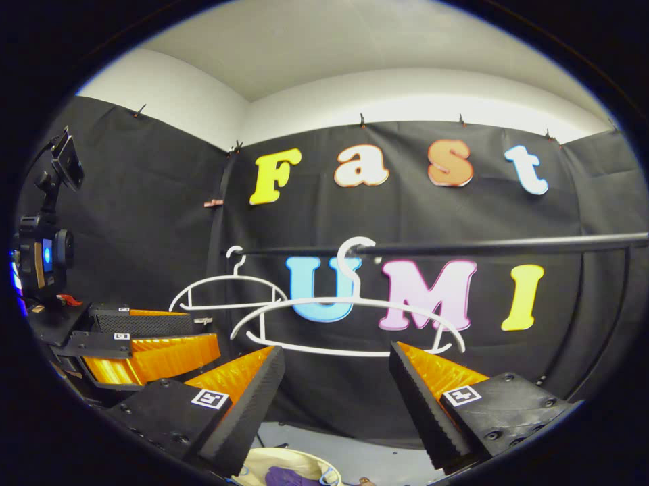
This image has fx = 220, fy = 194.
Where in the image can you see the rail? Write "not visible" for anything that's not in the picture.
<508, 244>

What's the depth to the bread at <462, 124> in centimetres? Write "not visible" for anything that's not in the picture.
not visible

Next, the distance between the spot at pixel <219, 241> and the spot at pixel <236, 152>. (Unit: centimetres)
64.7

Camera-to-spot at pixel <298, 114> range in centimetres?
154.6

